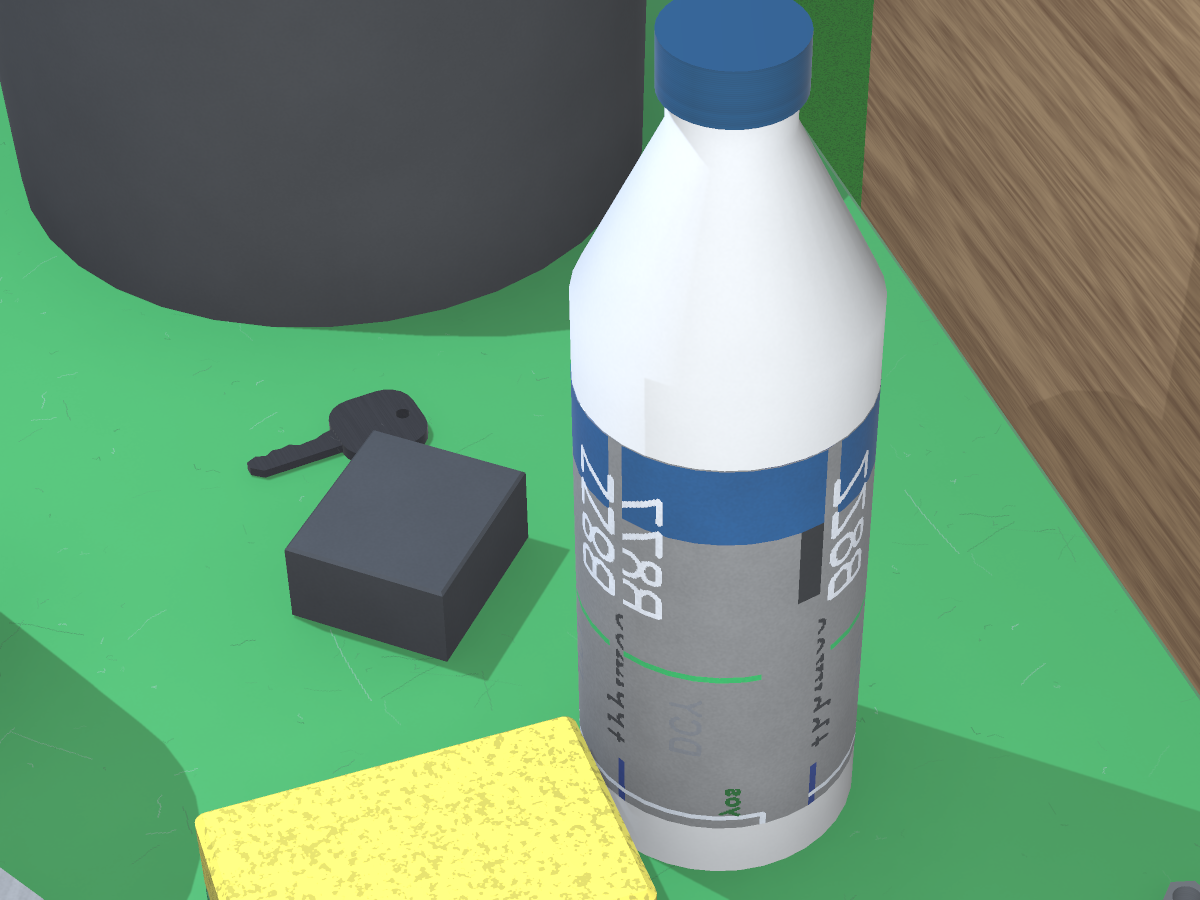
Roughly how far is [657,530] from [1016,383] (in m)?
0.754

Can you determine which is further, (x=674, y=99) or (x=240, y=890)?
(x=240, y=890)

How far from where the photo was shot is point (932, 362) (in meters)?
0.760

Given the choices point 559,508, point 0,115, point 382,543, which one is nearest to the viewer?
point 382,543

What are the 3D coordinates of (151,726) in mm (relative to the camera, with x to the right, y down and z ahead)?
(-109, 67, 659)

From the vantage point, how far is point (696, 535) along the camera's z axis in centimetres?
55.4

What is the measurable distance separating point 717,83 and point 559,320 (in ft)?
0.913

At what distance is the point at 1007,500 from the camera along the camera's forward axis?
716mm

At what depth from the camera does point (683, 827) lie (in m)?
0.615

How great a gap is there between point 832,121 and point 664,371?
6.463ft

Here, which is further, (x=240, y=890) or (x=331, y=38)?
(x=331, y=38)

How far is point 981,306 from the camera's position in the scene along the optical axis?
1306 mm

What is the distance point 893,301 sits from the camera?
30.74 inches

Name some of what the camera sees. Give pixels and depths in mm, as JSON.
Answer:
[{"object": "bottle", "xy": [725, 455], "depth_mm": 539}]

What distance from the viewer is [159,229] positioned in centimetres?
76.2

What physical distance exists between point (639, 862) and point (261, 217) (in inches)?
9.63

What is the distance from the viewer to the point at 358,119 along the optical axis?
0.728 metres

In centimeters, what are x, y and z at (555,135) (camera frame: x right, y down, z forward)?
(-1.3, -8.9, 76.7)
